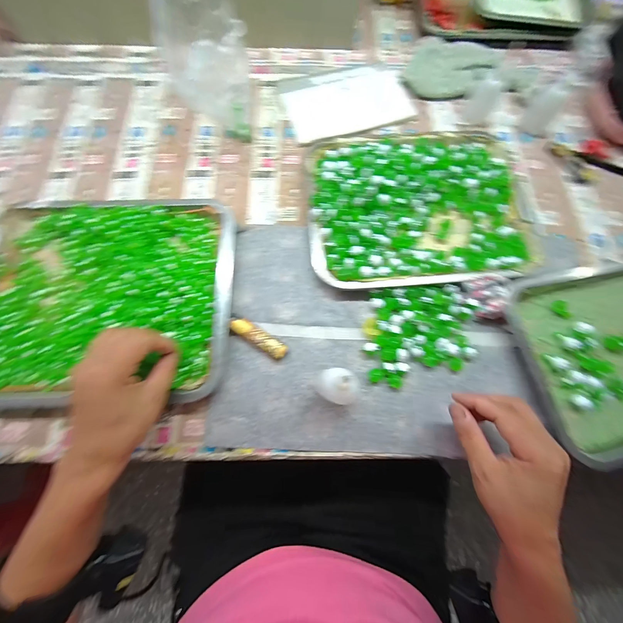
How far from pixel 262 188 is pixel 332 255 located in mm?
157

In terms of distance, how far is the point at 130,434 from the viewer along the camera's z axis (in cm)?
23.7

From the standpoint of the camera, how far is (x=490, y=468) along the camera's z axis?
9.14 inches

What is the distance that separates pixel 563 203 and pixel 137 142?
2.136 feet

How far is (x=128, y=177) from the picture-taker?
40.8 centimetres

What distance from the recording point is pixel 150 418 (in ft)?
0.83

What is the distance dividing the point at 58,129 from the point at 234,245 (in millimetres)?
364

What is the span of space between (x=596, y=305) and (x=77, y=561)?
0.66m

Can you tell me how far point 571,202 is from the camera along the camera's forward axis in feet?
1.32

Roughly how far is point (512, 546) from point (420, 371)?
16.2 centimetres

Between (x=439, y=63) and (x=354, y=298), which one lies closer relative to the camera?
(x=354, y=298)

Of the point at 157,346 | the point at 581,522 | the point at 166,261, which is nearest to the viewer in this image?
the point at 157,346

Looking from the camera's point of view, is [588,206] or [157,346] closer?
[157,346]

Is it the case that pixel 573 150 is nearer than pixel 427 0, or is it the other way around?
pixel 573 150

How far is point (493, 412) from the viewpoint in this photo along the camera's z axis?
24.0cm

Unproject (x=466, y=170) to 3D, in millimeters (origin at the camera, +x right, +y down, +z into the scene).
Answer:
(226, -205, 397)

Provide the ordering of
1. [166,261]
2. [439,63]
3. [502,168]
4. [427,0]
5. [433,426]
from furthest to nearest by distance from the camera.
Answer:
[427,0], [439,63], [502,168], [166,261], [433,426]

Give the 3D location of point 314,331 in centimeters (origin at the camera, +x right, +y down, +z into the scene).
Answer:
(0.3, 2.5, 33.9)

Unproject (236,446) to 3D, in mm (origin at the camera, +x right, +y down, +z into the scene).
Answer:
(-82, 148, 299)

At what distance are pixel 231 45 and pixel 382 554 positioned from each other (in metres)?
0.77

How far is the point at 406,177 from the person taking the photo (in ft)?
1.23

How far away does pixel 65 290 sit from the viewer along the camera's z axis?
0.34 m

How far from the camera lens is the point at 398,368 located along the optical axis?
1.034 ft
